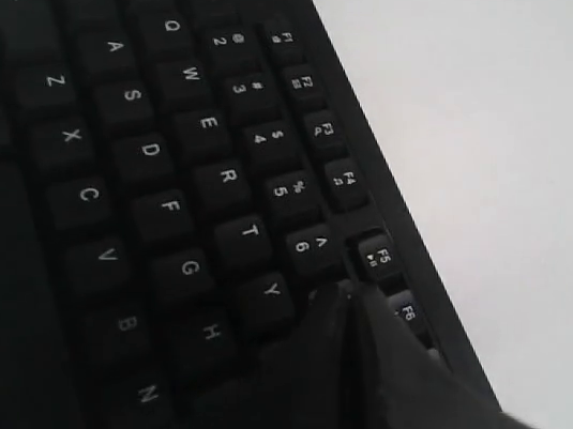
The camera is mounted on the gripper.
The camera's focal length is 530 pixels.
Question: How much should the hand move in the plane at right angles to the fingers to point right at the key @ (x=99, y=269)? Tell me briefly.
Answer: Just 2.5 inches to the left and 0.4 inches up.

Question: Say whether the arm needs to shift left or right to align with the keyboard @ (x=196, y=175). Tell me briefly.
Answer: It's left for the keyboard @ (x=196, y=175).

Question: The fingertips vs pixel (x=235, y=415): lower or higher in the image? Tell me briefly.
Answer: In the image, the fingertips appear higher than pixel (x=235, y=415).

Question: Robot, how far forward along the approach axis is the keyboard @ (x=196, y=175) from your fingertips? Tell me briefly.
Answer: 1.9 inches from the fingertips.

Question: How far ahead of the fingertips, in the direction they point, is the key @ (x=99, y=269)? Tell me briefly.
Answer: 0.9 inches from the fingertips.

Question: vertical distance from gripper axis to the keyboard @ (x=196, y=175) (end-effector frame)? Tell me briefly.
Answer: Moving 1.0 inches up aligns it.

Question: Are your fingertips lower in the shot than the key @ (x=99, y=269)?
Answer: Yes.

